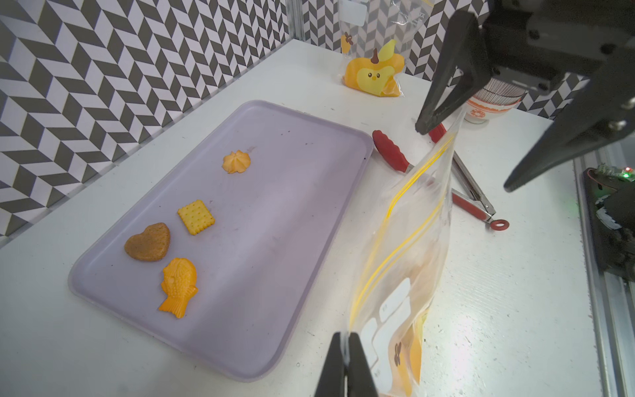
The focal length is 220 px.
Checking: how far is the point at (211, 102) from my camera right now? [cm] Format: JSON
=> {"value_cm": 46.2}
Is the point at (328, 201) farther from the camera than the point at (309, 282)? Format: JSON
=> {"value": true}
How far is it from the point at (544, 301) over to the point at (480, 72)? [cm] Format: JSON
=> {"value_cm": 27.3}
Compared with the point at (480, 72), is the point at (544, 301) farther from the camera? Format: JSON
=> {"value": true}
